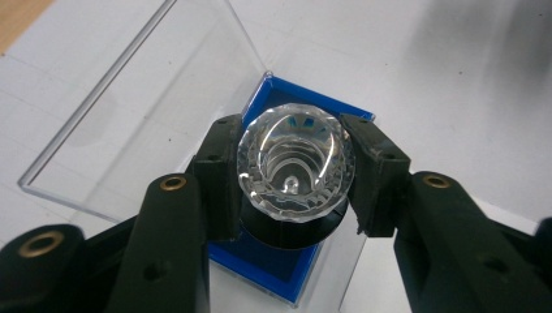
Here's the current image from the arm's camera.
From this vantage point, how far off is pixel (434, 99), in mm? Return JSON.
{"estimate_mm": 218}

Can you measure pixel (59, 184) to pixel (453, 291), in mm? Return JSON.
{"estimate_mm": 245}

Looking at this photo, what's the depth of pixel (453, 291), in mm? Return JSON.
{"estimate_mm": 54}

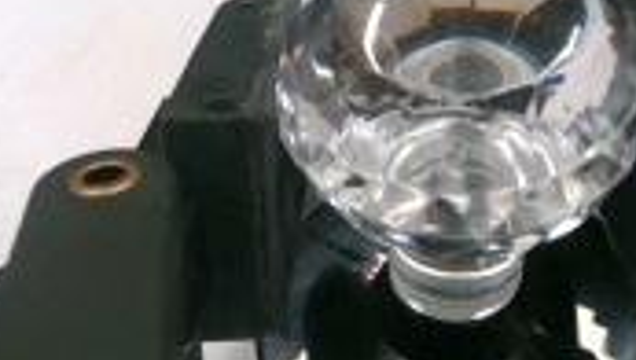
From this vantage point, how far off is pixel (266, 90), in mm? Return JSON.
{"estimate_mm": 86}

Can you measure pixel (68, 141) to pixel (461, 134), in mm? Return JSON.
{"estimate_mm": 244}

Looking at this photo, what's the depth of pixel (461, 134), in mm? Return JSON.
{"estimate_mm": 76}

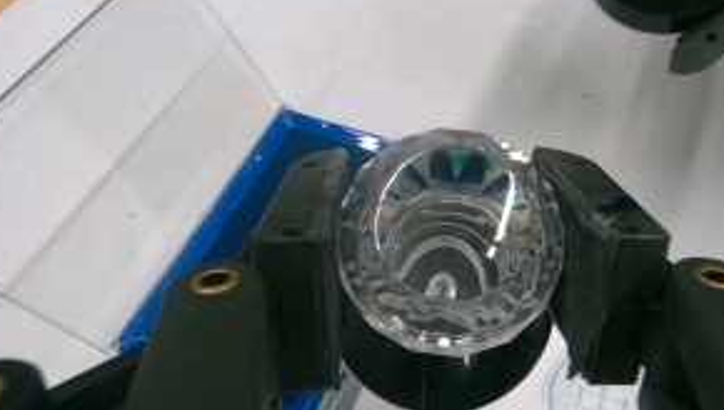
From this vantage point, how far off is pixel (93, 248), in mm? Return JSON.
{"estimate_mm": 262}

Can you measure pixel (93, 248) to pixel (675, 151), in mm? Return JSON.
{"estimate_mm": 279}

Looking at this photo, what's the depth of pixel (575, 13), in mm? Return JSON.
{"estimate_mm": 313}

